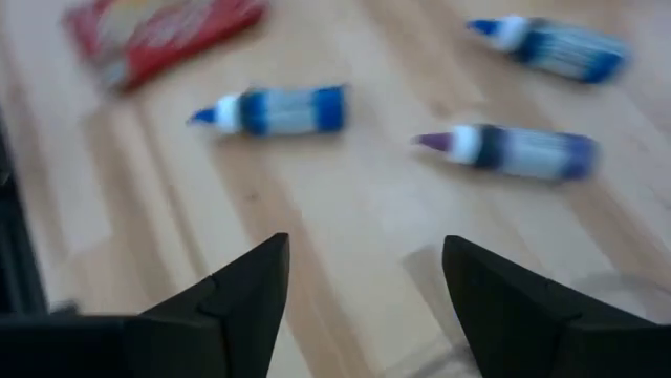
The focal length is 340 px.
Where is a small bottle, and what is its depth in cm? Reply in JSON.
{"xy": [558, 47], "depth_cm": 26.8}
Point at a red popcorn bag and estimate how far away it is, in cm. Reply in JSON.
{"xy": [136, 36], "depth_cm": 28.9}
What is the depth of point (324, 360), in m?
0.223
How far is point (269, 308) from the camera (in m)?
0.084
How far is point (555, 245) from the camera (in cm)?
25.0
